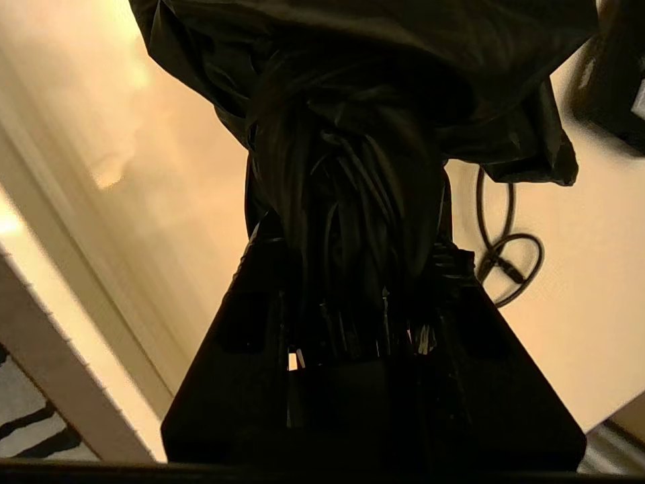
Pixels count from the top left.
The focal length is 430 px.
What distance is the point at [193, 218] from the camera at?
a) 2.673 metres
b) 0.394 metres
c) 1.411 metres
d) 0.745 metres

b) 0.394 metres

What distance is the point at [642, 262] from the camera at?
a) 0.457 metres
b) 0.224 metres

a) 0.457 metres

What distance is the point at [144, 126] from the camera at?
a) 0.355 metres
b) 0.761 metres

a) 0.355 metres

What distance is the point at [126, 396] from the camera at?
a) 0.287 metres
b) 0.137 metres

a) 0.287 metres

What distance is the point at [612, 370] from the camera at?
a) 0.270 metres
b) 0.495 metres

b) 0.495 metres

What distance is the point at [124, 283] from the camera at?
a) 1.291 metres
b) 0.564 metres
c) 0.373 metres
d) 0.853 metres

c) 0.373 metres

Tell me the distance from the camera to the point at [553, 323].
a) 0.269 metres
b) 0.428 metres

b) 0.428 metres

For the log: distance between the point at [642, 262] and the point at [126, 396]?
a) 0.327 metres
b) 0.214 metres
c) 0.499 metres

c) 0.499 metres

